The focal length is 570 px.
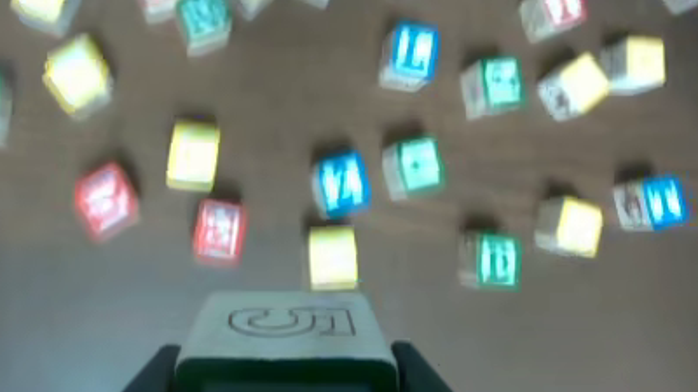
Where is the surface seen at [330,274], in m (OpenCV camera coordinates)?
(-0.013, 0.050, 0.368)

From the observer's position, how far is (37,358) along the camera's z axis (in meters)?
0.343

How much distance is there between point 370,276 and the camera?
1.334ft

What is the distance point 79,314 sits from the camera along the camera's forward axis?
352 mm

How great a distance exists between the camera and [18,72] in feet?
1.149

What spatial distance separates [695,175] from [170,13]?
424 mm

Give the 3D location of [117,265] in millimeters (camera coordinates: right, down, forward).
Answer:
(-153, 46, 360)

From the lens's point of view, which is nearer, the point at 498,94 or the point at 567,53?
the point at 498,94

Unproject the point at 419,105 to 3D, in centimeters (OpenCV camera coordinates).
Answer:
(5.0, -6.7, 42.5)

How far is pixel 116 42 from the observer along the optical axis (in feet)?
1.210

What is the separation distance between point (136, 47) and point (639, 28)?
393 mm

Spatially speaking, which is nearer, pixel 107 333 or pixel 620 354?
pixel 107 333

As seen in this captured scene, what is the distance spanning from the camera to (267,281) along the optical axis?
0.387 meters

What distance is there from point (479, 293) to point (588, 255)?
0.094 metres

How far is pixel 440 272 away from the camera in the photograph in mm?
421

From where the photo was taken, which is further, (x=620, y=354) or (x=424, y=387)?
(x=620, y=354)

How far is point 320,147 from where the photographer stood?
40.3cm

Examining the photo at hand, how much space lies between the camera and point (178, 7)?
0.356m

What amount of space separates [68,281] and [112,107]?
119mm

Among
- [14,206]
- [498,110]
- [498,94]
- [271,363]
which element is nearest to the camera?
[271,363]

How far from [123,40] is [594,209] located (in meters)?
0.349

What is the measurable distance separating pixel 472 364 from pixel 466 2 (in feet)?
0.883

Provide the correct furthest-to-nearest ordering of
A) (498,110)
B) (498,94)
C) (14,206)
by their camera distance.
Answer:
1. (498,110)
2. (498,94)
3. (14,206)
